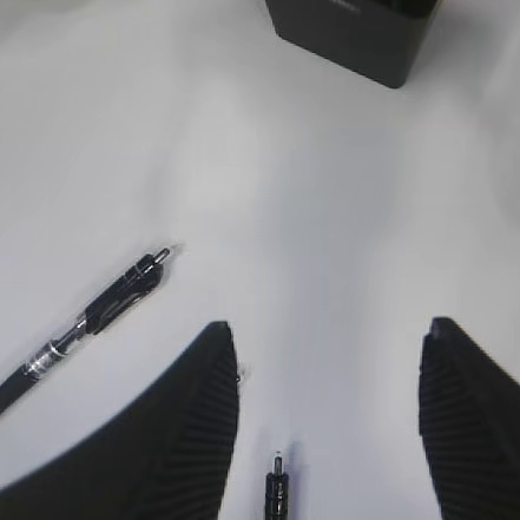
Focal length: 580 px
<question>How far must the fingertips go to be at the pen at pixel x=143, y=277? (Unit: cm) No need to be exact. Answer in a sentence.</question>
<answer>The Euclidean distance from the gripper fingertips to the pen at pixel x=143, y=277 is 20 centimetres.</answer>
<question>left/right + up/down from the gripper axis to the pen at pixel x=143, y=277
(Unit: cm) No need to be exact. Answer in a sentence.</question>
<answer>In the gripper frame, pointing the fingers straight at the pen at pixel x=143, y=277 calls for a shift of 9 centimetres to the left and 8 centimetres down.</answer>
